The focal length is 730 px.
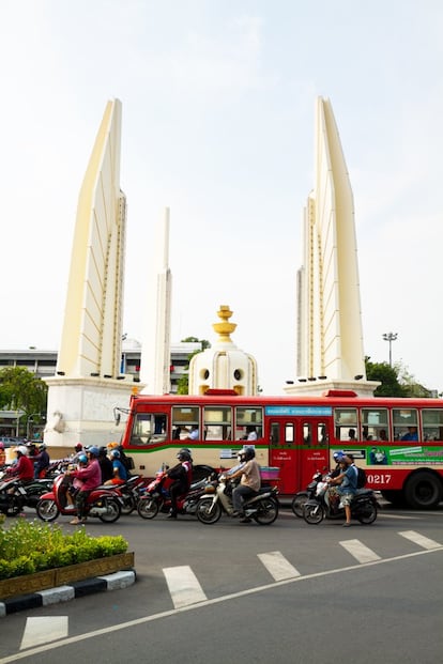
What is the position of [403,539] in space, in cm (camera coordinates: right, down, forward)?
(316, 359, 1267)

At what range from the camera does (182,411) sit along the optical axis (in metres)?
19.0

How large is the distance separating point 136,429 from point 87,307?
1615 centimetres

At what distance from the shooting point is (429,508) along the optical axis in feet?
60.8

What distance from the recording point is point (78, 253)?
115 ft

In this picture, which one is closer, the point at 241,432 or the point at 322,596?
the point at 322,596

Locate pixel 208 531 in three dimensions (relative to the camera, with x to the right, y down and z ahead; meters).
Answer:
(-0.25, 3.68, 13.45)

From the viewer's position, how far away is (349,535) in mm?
13102

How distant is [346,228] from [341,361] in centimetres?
690

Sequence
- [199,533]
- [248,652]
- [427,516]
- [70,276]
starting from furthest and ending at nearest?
[70,276] → [427,516] → [199,533] → [248,652]

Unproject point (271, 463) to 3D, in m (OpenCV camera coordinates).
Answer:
(1.28, 3.39, 18.86)

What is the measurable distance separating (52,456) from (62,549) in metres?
22.9

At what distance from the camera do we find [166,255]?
2067 inches

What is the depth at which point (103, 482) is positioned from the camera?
1609 cm

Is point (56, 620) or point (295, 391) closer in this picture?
point (56, 620)

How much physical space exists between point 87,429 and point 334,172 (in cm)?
1757

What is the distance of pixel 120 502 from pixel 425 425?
864cm

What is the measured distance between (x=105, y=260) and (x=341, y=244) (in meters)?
11.8

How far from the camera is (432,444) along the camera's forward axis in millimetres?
18891

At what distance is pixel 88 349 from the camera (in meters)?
33.9

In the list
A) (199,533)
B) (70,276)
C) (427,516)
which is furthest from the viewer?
(70,276)

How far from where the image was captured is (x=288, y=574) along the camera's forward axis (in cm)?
928
